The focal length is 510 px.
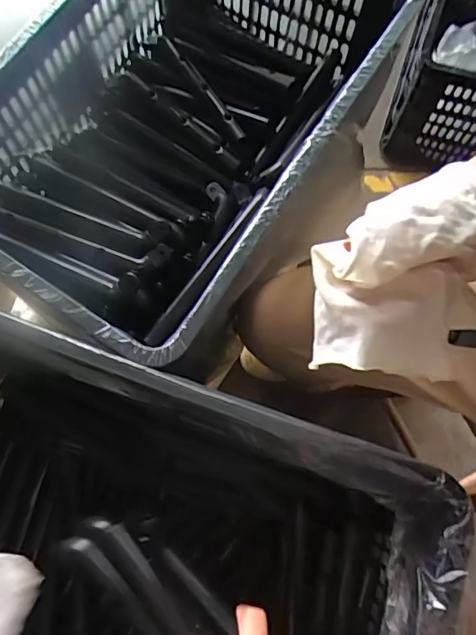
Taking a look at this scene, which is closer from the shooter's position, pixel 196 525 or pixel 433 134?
pixel 196 525

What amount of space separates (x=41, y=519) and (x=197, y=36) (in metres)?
0.710

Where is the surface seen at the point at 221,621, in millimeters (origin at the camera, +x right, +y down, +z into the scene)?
(-15, 258, 457)

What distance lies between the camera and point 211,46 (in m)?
0.745

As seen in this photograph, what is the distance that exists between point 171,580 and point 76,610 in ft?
0.689

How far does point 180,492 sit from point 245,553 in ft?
0.329

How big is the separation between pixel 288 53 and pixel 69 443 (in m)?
0.641

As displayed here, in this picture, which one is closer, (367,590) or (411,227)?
(411,227)

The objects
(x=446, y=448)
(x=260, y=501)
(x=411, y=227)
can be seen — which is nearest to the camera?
(x=411, y=227)

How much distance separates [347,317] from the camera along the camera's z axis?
384 millimetres

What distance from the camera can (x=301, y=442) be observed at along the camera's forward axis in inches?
17.81

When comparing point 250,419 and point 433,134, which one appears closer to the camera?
point 250,419

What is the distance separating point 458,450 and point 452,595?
0.648m

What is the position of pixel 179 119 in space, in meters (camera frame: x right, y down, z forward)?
(-0.082, -0.278, 0.699)

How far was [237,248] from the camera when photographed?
0.490 meters

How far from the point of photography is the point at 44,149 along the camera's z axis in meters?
0.678

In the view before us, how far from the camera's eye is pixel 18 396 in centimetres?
69.6

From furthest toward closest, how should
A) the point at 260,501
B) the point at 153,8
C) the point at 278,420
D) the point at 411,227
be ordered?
the point at 153,8
the point at 260,501
the point at 278,420
the point at 411,227

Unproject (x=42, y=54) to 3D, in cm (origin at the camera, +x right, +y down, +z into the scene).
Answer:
(-23.9, -32.2, 59.5)

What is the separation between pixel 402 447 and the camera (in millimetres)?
1046

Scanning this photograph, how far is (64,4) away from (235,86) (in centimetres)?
25.3

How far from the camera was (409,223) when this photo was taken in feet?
1.216

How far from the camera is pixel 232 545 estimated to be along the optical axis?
0.620 meters
